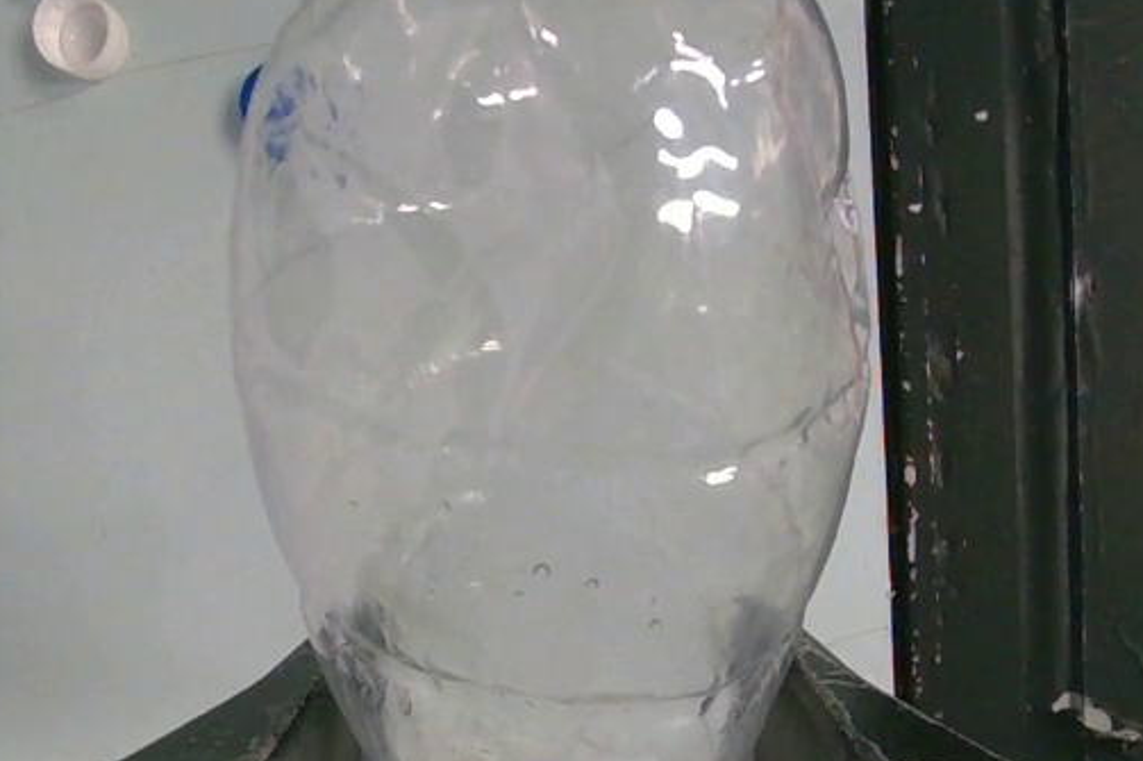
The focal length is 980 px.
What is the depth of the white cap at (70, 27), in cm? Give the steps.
Real size ≈ 3.7 cm
Edge pixels: (38, 11), (125, 55)
Size in the image = √((125 - 38)² + (55 - 11)²) = 97 px
Depth = focal length × real size / size in the image = 980 × 3.7 / 97 = 37.4 cm
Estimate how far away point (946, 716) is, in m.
0.362
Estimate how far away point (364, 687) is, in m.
0.109
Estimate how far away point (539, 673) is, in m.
0.106
